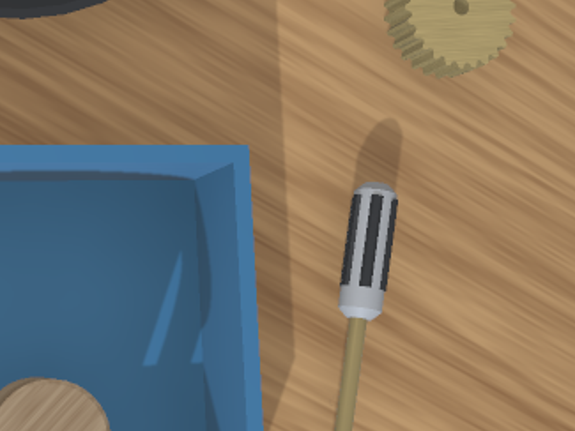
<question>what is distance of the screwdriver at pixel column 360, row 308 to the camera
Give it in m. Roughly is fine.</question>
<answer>roughly 0.36 meters</answer>
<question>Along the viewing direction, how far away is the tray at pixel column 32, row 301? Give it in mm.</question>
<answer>roughly 321 millimeters</answer>
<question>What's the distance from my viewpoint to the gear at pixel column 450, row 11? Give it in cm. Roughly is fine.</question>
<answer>roughly 38 centimeters</answer>
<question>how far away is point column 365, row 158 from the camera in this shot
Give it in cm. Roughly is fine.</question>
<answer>roughly 38 centimeters</answer>
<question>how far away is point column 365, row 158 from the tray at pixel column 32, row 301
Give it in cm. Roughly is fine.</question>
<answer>roughly 13 centimeters</answer>
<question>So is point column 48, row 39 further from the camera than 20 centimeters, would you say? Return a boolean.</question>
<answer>true</answer>
